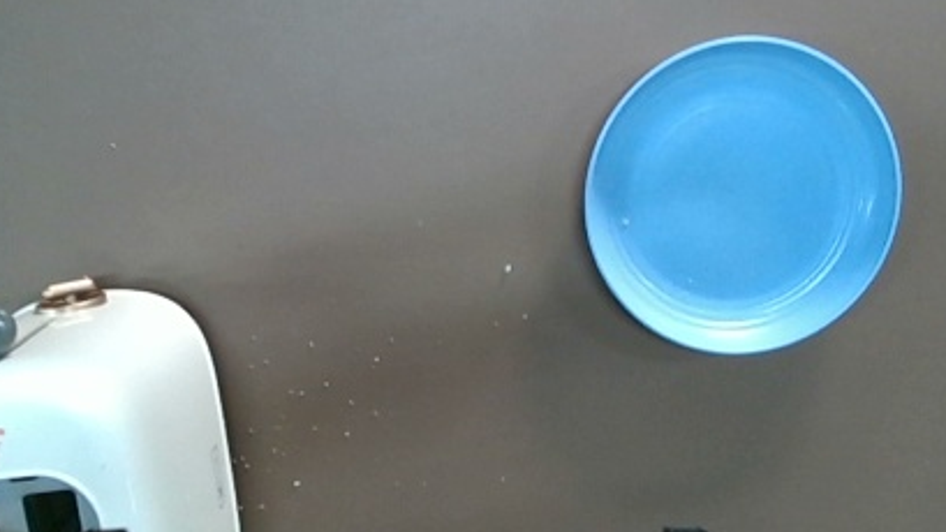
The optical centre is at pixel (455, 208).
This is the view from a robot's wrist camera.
Q: Give the white toaster's coordinates in the camera frame, in millimetres, with axes x right, y down, z forward.
A: (-170, 101, 410)
